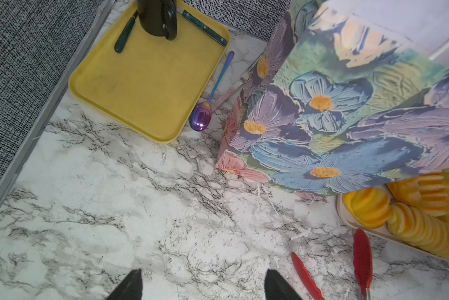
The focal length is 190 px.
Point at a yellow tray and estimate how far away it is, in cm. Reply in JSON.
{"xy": [145, 85], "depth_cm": 37.1}
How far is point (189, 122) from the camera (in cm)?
36.6
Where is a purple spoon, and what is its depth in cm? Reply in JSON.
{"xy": [201, 114], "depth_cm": 36.2}
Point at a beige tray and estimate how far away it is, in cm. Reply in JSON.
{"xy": [380, 232], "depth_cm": 38.0}
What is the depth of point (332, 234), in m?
0.365
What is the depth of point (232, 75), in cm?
41.7
